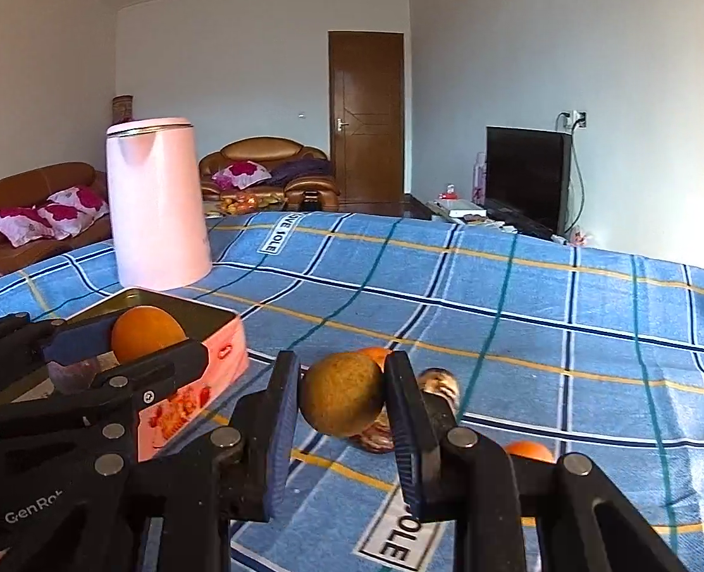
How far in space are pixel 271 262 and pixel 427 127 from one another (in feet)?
12.01

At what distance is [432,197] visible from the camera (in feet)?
12.37

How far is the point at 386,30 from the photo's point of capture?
3825 millimetres

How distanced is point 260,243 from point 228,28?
170.07 inches

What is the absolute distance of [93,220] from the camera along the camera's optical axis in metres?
2.38

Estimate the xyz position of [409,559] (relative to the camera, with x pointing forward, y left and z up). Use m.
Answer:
(0.157, -0.030, -0.137)

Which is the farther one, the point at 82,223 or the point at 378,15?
the point at 378,15

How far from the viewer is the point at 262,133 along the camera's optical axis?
13.339 ft

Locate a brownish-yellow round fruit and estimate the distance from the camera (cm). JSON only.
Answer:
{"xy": [341, 393], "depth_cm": 10.6}

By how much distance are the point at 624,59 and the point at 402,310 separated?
149.1cm

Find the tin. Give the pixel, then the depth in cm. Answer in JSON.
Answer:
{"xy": [229, 362], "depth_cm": 28.9}

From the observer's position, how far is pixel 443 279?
43.2 cm

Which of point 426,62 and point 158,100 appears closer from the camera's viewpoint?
point 426,62

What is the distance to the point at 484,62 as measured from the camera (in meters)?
2.27

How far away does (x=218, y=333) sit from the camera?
0.28 m

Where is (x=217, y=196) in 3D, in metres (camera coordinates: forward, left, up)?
(3.266, 1.203, 0.789)

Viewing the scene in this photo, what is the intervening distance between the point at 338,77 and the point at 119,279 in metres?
4.26

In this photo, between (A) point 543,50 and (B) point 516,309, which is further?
(A) point 543,50

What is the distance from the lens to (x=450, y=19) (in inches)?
105.20
